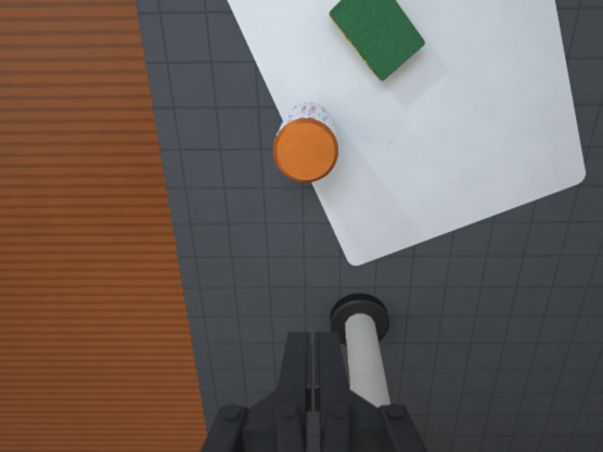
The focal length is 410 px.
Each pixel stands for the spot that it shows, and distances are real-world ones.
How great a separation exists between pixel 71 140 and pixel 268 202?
3.828ft

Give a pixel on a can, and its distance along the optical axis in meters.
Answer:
(306, 143), 0.410 meters

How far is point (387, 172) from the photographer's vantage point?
1.785ft

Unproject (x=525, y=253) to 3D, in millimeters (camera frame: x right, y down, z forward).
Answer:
(322, 39, 585)

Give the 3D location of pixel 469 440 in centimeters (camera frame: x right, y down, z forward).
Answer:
(30.6, 39.2, 74.4)

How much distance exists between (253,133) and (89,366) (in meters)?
1.745

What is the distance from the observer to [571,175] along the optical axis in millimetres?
535

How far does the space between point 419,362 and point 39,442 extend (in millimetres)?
2191

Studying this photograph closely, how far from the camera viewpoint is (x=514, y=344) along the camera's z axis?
65.2 centimetres

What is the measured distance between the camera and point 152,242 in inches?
62.32

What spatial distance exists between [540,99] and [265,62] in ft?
1.111

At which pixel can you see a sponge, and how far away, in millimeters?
(376,26), 442 millimeters

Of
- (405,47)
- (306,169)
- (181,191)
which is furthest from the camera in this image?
(181,191)

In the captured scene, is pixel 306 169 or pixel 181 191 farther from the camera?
pixel 181 191

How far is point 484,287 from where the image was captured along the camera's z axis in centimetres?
61.2

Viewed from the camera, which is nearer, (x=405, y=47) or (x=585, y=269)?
(x=405, y=47)

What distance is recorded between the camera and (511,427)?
2.387 ft

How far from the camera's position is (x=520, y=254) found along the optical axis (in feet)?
1.924

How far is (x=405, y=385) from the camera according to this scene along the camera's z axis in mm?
696
